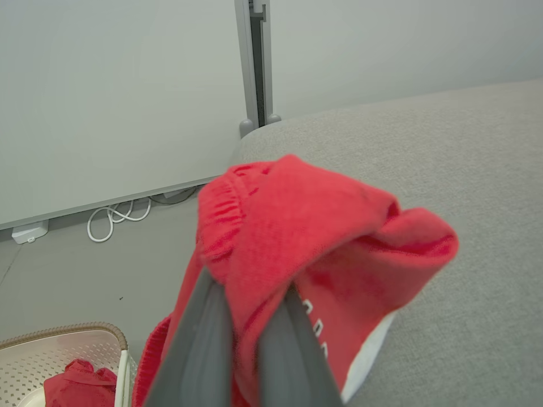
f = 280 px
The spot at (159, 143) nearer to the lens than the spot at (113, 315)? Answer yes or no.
no
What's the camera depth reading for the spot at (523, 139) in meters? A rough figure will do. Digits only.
0.36
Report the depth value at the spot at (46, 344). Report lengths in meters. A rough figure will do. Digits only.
0.42
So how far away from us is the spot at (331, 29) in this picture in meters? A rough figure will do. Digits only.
0.67
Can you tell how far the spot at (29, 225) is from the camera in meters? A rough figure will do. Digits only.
0.78
